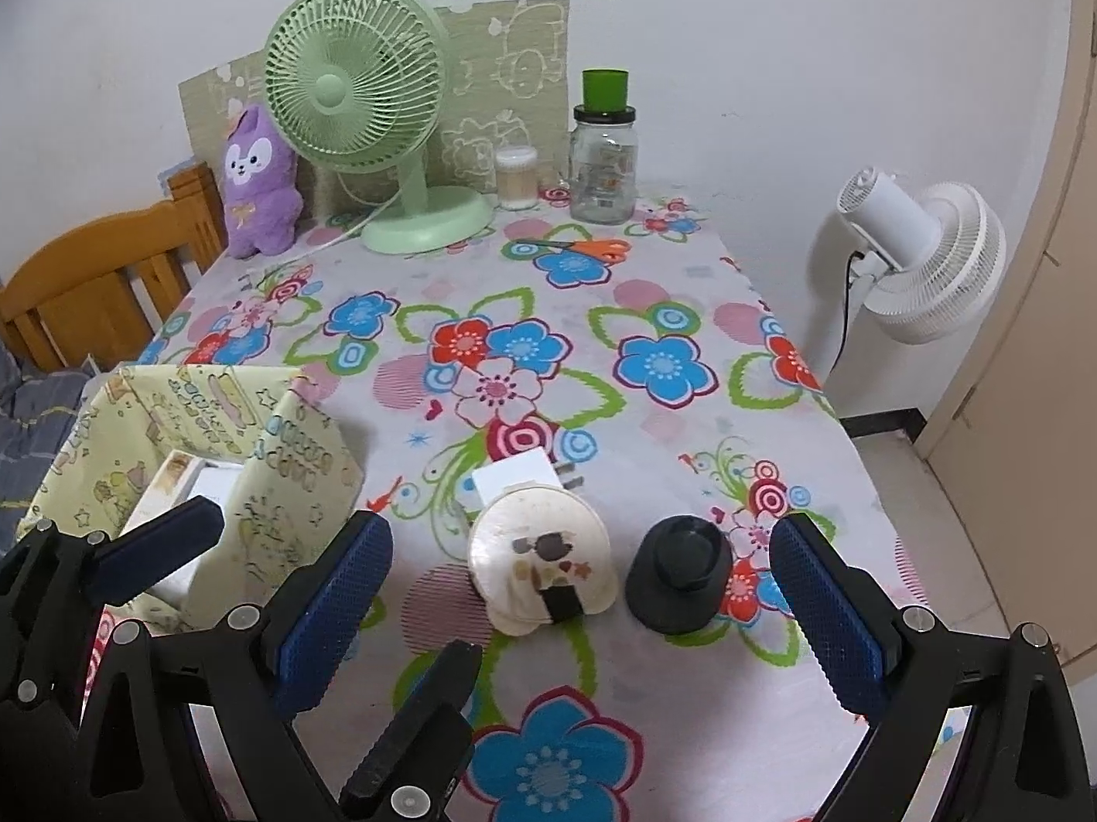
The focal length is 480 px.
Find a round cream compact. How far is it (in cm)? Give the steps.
Location: (538, 547)
Edge pixels: (471, 575), (607, 535)
Apparent size = √((607 - 471)² + (575 - 535)²) = 142 px
Real size ≈ 7.3 cm
Distance = focal length · real size / apparent size = 480 · 7.3 / 142 = 24.7 cm
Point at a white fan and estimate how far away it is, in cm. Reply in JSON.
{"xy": [929, 274], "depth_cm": 53.6}
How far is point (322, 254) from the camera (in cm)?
52.4
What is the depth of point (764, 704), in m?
0.185
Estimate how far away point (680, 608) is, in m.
0.225
